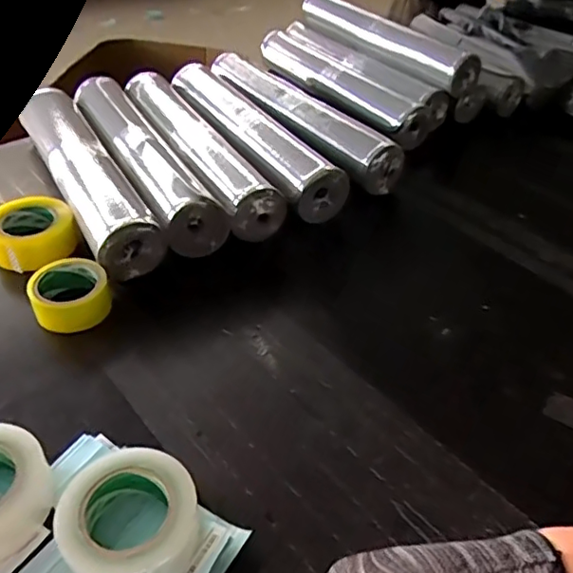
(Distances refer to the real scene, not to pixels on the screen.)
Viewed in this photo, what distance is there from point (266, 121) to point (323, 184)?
0.691ft

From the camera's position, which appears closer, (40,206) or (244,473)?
(244,473)

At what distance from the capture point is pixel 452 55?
1227mm

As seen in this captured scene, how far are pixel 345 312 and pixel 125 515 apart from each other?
1.270 feet

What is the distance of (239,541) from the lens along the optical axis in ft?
1.784

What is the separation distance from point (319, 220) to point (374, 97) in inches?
16.54

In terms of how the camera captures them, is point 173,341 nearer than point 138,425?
No

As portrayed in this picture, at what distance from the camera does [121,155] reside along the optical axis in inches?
38.00

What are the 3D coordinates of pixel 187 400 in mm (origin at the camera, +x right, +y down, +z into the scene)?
(-117, 134, 677)

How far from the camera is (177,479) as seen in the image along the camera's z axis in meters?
0.549

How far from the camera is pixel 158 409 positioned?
0.666 meters

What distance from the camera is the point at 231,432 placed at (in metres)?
0.647

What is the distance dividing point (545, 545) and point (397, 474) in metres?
0.318

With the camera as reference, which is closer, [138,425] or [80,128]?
[138,425]

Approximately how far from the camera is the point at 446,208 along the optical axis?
3.352ft

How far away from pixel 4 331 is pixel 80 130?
1.354 ft

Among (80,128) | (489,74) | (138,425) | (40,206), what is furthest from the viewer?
(489,74)

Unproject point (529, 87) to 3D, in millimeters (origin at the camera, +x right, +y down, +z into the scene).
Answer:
(561, -458, 1327)

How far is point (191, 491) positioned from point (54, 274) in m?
0.390

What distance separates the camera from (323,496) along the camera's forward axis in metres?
0.591

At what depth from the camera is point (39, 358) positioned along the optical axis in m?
0.729

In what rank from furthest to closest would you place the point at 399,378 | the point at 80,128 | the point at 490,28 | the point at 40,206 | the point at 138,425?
1. the point at 490,28
2. the point at 80,128
3. the point at 40,206
4. the point at 399,378
5. the point at 138,425

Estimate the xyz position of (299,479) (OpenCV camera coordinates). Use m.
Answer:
(0.013, 0.202, 0.603)
